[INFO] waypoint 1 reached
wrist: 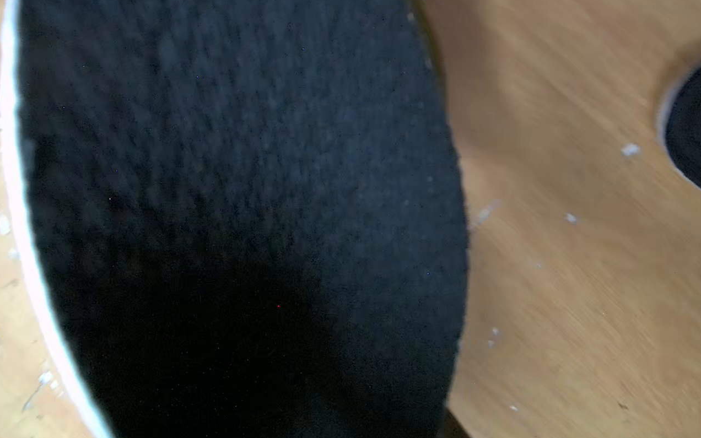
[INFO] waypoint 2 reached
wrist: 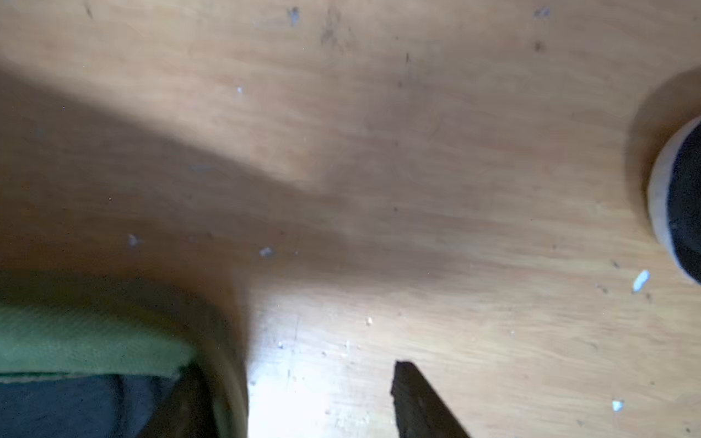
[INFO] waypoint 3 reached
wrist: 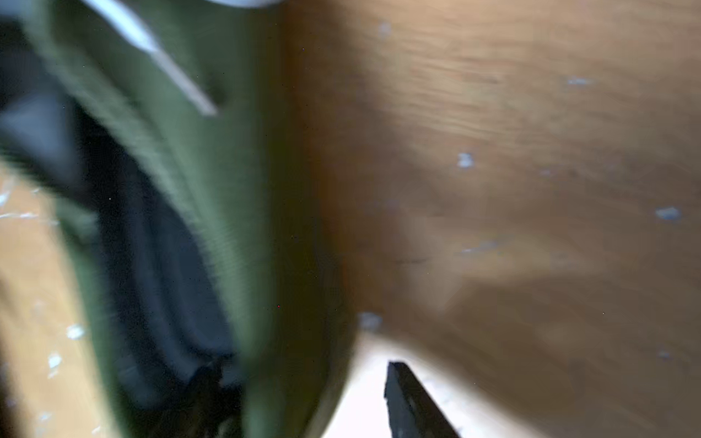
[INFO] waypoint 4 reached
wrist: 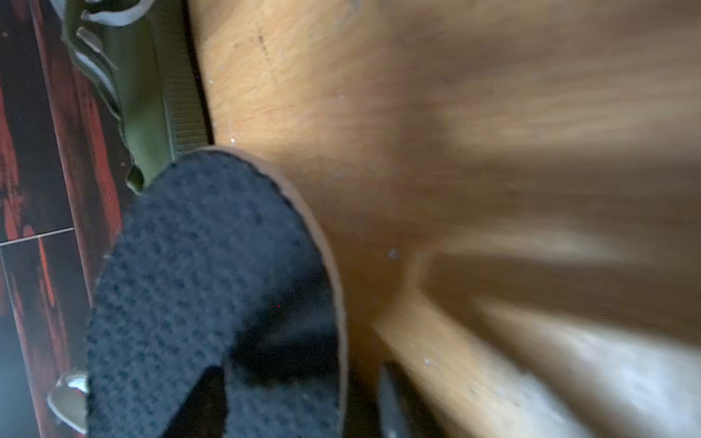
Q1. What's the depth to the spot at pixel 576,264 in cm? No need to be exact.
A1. 8 cm

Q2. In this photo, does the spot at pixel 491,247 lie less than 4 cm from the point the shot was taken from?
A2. nope

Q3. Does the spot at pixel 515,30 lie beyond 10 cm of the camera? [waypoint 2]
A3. yep

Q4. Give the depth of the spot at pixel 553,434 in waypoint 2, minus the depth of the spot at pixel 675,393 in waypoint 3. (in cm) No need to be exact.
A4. 5 cm

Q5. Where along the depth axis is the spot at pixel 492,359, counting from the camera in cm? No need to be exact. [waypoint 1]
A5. 24 cm

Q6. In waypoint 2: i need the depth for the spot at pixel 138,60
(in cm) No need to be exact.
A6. 11 cm

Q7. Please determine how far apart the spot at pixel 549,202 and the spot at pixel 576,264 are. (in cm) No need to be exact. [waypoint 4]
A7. 1 cm

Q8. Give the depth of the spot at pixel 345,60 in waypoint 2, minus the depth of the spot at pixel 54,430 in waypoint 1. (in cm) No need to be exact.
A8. -10 cm

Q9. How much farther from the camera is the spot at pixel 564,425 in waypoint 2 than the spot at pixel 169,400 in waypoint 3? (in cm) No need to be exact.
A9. 5 cm

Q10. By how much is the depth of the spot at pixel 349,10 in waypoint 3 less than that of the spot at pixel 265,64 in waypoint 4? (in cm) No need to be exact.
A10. 5 cm

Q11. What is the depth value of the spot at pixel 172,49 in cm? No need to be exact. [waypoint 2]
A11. 11 cm

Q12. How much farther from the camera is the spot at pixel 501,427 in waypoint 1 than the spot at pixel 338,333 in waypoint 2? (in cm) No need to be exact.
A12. 11 cm

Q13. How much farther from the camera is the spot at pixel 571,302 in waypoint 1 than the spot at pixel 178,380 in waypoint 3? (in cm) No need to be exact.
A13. 12 cm

